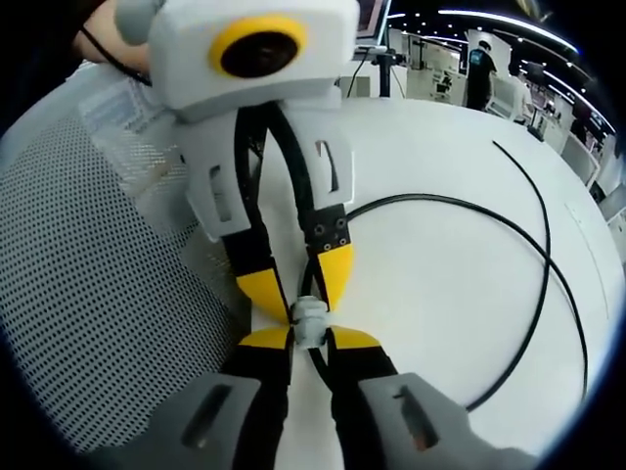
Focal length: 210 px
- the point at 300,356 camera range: 11.4 cm
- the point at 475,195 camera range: 18.7 cm
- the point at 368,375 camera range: 6.1 cm
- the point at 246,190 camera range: 9.6 cm
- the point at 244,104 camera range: 7.2 cm
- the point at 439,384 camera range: 8.8 cm
